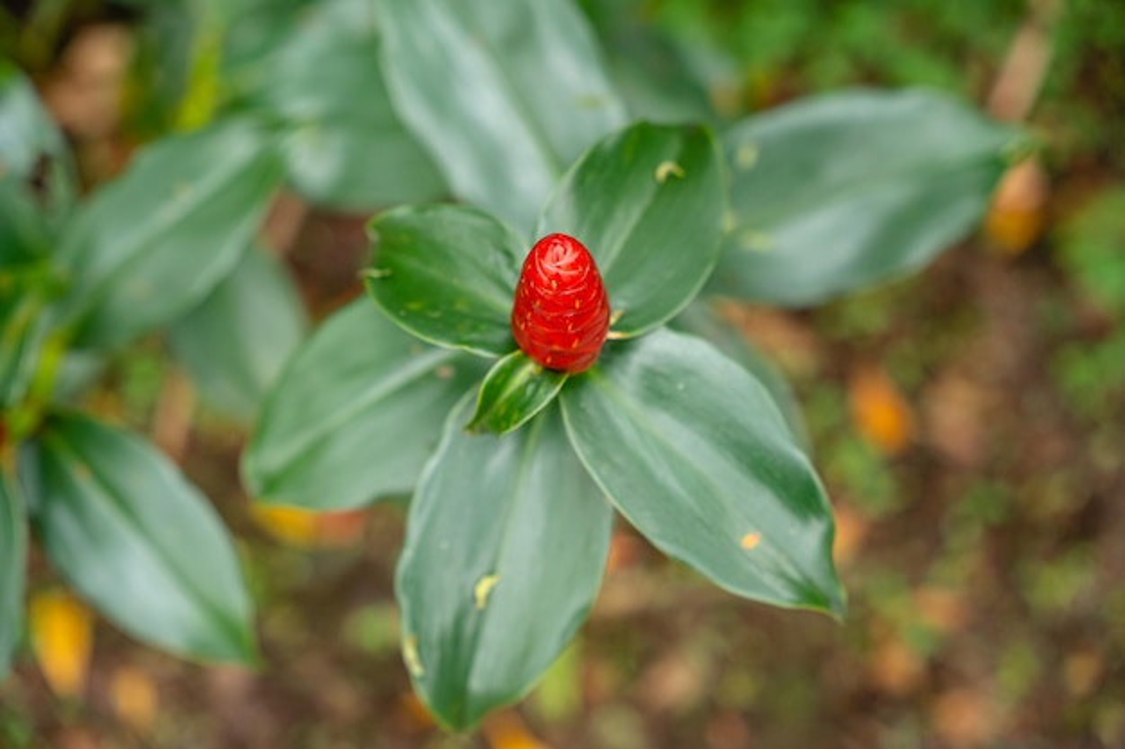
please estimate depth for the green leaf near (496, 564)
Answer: It's 28.6 inches away.
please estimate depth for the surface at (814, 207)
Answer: It's 33.4 inches away.
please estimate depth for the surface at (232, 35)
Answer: It's 38.8 inches away.
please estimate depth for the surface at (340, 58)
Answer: It's 36.0 inches away.
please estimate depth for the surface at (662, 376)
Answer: It's 28.0 inches away.
